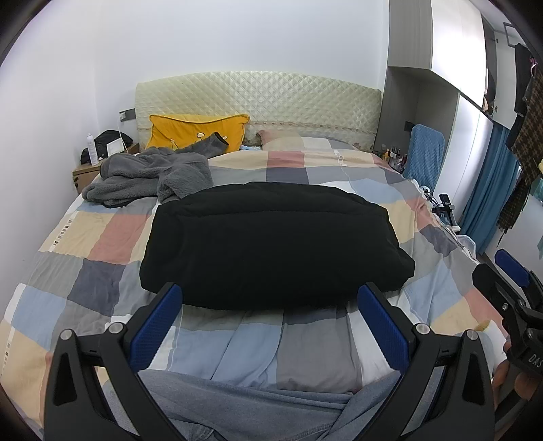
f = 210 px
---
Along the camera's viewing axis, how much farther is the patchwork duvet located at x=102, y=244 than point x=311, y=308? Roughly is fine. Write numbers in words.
One hundred millimetres
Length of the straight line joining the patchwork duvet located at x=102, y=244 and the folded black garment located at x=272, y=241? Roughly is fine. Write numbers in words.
Five hundred thirty-six millimetres
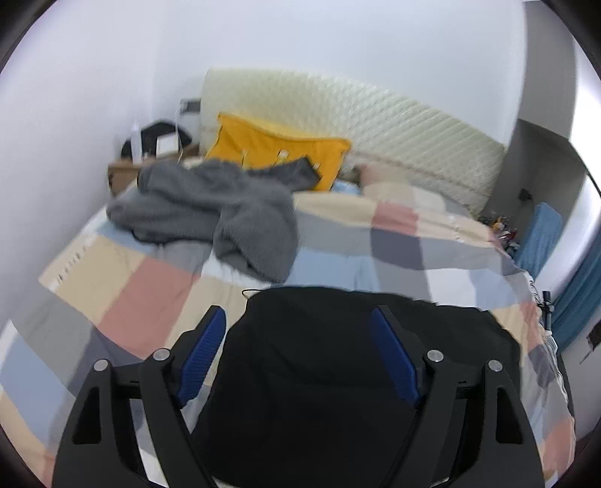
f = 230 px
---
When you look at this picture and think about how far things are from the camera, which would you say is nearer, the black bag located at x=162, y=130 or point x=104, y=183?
Point x=104, y=183
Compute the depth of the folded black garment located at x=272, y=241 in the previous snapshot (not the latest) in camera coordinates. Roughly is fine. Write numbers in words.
Three hundred forty-nine millimetres
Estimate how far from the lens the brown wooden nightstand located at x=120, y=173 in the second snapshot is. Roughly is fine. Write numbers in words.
Nine hundred nine millimetres
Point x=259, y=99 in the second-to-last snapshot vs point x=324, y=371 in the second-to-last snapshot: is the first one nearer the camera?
No
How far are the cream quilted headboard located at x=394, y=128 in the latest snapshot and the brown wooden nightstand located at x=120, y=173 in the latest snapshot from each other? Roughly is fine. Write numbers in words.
One thousand four hundred thirty-one millimetres
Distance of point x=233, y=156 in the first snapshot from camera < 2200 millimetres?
Yes
